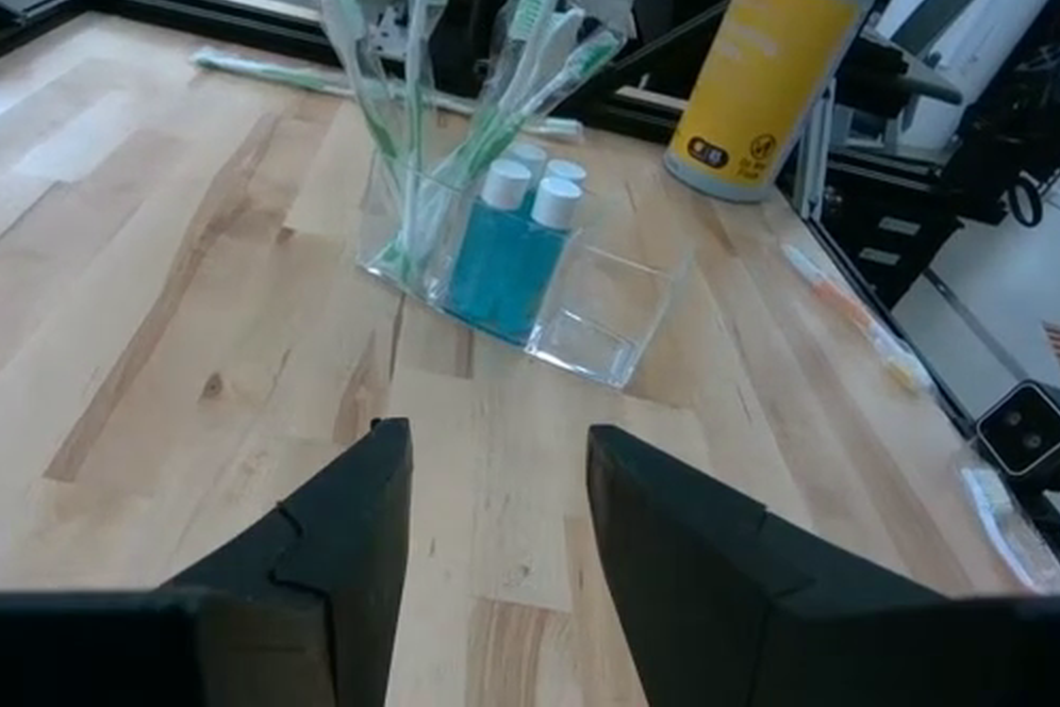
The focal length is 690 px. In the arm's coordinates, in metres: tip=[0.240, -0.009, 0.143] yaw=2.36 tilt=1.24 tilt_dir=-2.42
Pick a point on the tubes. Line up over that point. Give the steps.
Tubes: at (507, 260)
Spot straight below the gripper: below the image
Error right in the image ≈ 0.044 m
Error up in the image ≈ 0.211 m
Image right, in the arm's axes = (cos(yaw), sin(yaw)) = (cos(2.36), sin(2.36)) = (-0.710, 0.704)
Image up, in the arm's axes = (-sin(yaw), cos(yaw)) = (-0.704, -0.710)
Move = error right * image right + error up * image up = 0.044 * (-0.710, 0.704) + 0.211 * (-0.704, -0.710) = (-0.180, -0.119) m
Goal = tip + move = (0.240, -0.009) + (-0.180, -0.119) = (0.060, -0.128) m
Distance to move = sqrt((-0.180)^2 + (-0.119)^2) = 0.216 m
Lined up before the move (within 0.02 m)? 0.216 >= 0.02, so no
